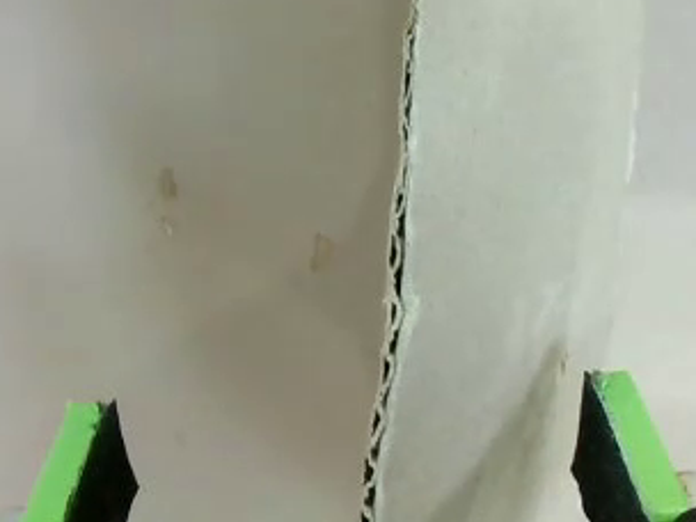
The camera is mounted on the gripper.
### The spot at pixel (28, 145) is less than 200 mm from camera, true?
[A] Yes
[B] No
[B]

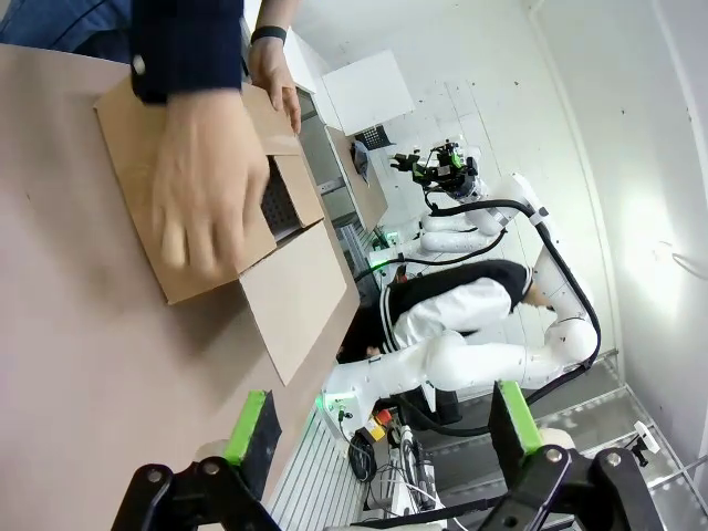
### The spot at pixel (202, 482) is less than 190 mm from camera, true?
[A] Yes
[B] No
[A]

